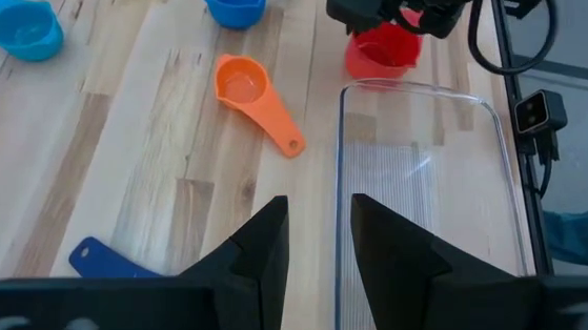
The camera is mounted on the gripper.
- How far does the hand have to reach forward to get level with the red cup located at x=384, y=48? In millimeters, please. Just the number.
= 369
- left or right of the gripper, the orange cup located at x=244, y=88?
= left
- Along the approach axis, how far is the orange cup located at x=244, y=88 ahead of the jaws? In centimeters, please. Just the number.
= 30.3
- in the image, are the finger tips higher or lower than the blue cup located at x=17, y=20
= Lower.
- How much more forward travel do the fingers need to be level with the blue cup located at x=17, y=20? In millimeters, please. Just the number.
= 310
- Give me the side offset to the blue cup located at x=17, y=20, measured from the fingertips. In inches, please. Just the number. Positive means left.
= +12.5
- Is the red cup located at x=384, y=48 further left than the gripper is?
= No.
